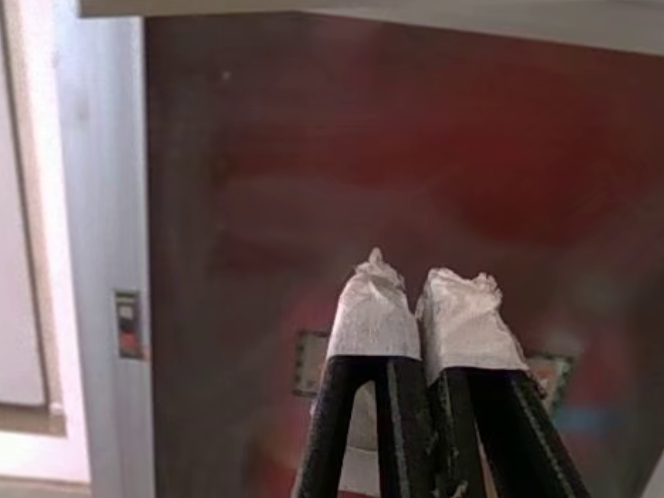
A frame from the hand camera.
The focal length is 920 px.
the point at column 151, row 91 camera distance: 0.755 metres
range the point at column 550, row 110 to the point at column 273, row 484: 0.528 metres
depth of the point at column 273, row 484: 1.024 metres
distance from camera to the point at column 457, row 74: 0.735 metres
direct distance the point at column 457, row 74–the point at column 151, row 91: 0.246 metres
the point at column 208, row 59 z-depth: 0.737 metres
